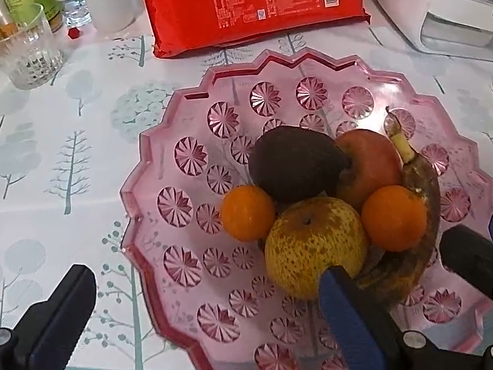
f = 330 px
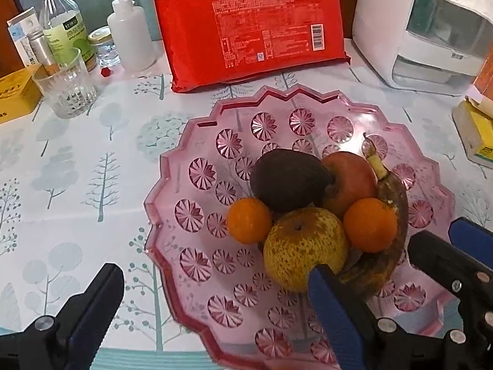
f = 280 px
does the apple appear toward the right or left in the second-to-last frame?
Right
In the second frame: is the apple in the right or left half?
Right
